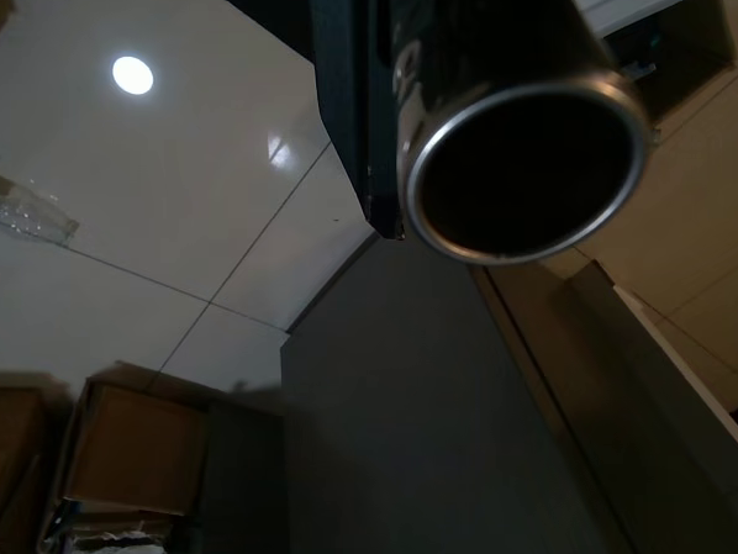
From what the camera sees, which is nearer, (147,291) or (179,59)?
(179,59)

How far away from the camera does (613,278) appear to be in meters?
1.250

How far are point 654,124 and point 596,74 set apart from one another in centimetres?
83.3

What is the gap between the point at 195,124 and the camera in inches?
32.14

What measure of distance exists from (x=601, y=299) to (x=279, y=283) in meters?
0.745

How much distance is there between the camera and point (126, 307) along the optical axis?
1029mm

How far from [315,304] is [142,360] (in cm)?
44.4

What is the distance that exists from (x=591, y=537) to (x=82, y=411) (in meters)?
1.074

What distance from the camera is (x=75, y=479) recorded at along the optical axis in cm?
96.2

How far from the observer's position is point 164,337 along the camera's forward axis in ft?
3.623

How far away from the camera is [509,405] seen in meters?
0.606

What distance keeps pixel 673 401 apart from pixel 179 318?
1.041m

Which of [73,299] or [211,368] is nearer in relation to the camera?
[73,299]

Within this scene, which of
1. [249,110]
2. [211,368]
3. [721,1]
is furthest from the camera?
[211,368]

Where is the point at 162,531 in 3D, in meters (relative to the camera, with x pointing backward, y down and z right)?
(-1.036, 0.558, -0.454)

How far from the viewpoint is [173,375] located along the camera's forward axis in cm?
119.0

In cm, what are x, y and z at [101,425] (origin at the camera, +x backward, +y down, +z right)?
(-104.2, 32.6, -58.7)

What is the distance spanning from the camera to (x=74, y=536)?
97.7 centimetres

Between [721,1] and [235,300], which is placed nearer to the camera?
[721,1]

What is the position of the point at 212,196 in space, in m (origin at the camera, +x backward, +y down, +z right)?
(-0.904, -0.149, -0.293)

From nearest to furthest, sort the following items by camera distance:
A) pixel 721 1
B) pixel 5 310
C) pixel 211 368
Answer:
pixel 721 1, pixel 5 310, pixel 211 368

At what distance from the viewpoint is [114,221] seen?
0.898 m

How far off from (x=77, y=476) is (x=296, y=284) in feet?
1.953
